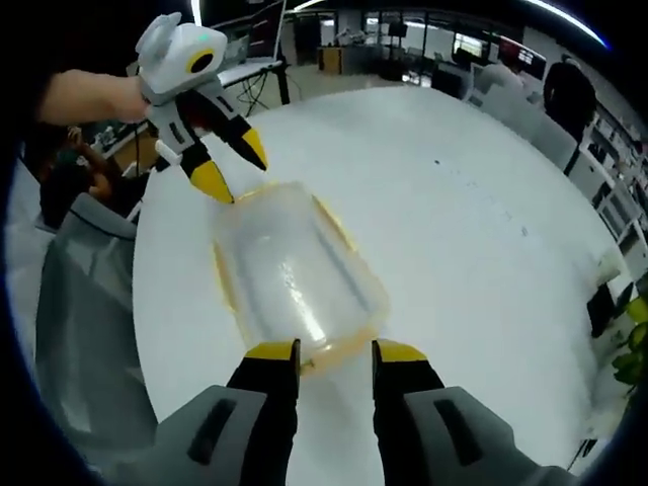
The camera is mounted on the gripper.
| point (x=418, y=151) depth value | 15 in |
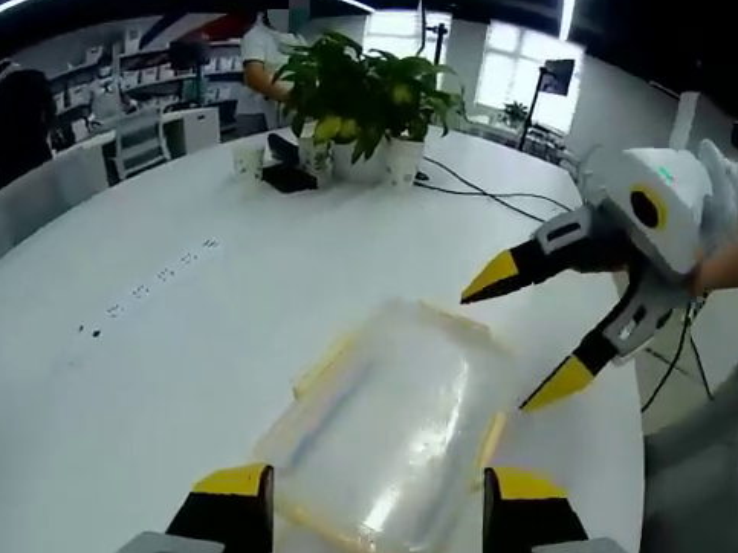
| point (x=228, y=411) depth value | 9 in |
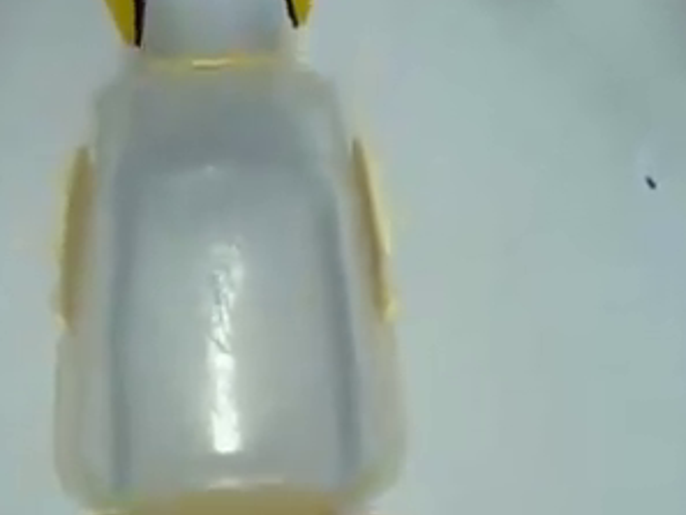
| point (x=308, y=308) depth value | 9 in |
